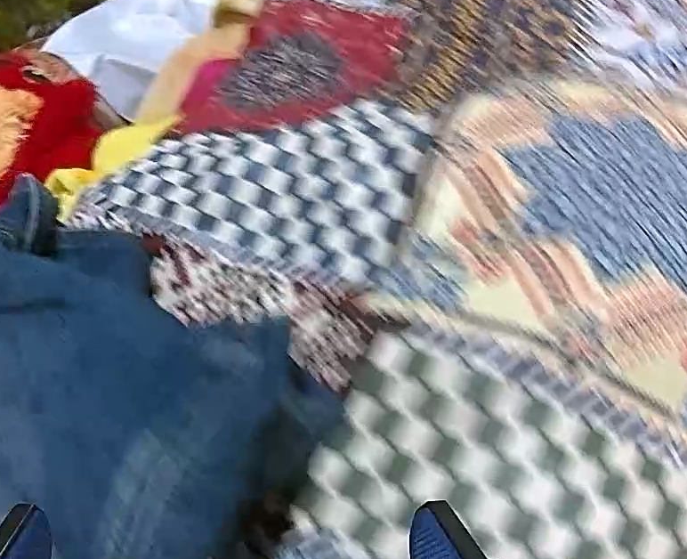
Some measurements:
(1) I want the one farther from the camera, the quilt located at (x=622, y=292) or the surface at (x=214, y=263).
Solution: The surface at (x=214, y=263).
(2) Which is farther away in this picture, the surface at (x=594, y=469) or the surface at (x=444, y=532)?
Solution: The surface at (x=594, y=469).
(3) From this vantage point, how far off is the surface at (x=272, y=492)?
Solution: Approx. 8.8 in.
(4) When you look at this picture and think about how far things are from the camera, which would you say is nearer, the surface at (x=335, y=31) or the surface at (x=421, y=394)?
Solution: The surface at (x=421, y=394).
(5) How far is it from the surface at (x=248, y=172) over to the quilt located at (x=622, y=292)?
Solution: Approx. 9.2 in.
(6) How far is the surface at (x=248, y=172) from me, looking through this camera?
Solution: Approx. 13.7 in.
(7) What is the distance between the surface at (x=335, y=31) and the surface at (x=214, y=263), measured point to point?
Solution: Approx. 10.8 in.
